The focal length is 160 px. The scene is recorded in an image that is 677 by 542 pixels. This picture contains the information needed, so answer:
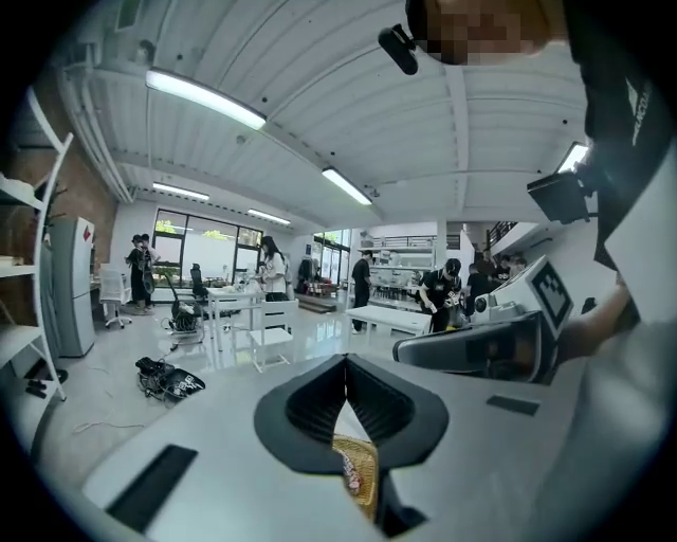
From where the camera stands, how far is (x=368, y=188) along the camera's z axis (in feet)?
9.085

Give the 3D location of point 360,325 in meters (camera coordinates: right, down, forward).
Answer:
(0.365, 1.031, 3.139)

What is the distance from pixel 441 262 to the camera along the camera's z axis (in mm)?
3228

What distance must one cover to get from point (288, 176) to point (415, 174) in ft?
7.172

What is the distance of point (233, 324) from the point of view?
8.674 feet

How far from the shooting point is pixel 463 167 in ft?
5.166

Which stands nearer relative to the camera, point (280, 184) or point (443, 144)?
point (443, 144)

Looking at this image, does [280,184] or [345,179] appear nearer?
[345,179]

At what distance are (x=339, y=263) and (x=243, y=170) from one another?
4020 millimetres

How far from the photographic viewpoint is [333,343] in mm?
2494

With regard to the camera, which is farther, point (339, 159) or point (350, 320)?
point (339, 159)

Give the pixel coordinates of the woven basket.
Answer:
(359, 471)

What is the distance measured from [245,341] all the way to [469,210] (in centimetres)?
491.6

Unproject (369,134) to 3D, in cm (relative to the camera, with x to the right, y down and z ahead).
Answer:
(33.5, -171.1, 156.2)

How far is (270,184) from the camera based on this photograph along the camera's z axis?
2.794 meters

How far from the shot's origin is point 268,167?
2266 millimetres

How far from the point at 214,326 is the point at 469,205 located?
558.8cm

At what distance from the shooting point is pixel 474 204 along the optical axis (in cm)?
260.2
